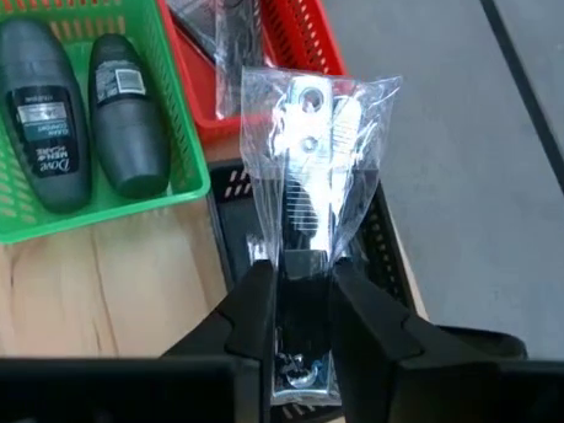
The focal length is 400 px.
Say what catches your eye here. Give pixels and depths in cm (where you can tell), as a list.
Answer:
- black tray (240, 220): 27.9 cm
- red tray (302, 25): 28.4 cm
- green tray (43, 220)
- clear packet (302, 148)

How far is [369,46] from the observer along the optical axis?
139.4 cm

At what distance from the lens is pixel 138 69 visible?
252 millimetres

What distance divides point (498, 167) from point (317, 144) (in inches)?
60.82

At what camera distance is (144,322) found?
0.817 feet

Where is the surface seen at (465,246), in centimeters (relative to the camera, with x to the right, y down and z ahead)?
(59.8, 11.4, 133.0)

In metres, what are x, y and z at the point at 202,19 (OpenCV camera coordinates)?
(-0.058, -0.139, 0.283)

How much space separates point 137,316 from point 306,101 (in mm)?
200

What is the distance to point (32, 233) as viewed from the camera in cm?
18.7

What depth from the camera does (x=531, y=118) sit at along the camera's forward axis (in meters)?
1.540

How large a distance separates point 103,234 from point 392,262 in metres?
0.187

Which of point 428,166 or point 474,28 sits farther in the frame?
point 474,28

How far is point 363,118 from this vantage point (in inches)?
4.01

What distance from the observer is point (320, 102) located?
0.101 metres

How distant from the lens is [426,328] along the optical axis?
0.068m

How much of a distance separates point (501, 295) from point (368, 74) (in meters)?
0.858

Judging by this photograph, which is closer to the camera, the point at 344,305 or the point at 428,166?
the point at 344,305

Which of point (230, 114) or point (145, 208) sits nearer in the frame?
point (145, 208)
